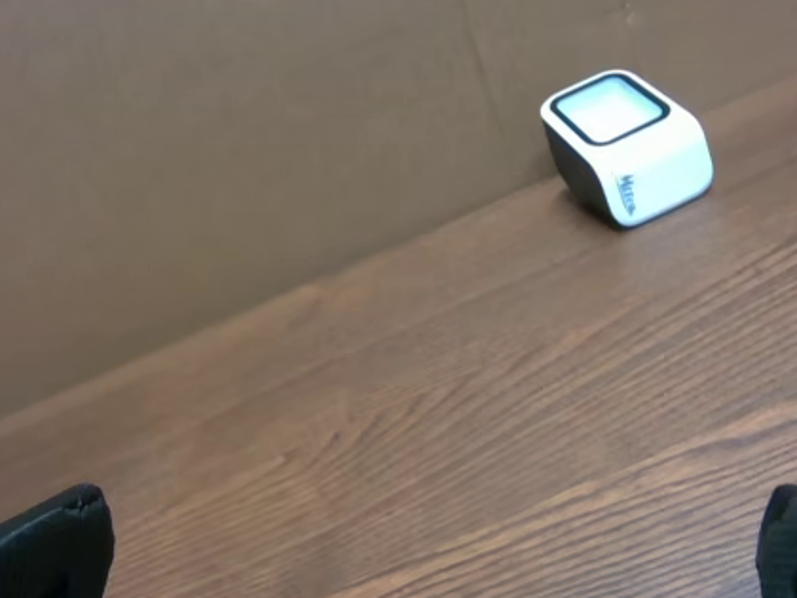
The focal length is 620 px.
- Jaw opening for the scanner at 627,145? Tell me briefly.
- Around 11.0 centimetres, I'd say.
- What's the depth of the scanner at 627,145 in this frame? Answer in a sentence.
- I'd say 46.6 centimetres.
